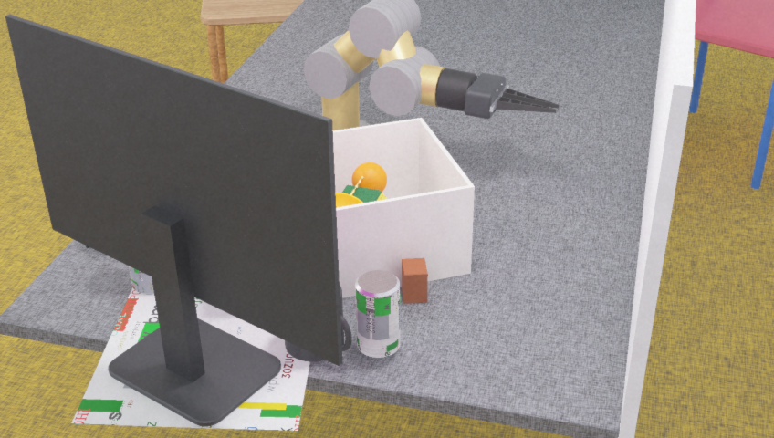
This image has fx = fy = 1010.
grip width for the can at (x=378, y=313) (m): 0.06
length estimate for the can at (x=378, y=313) (m): 0.13
the block at (x=414, y=280) ↔ the monitor at (x=188, y=210) distance (m): 0.43
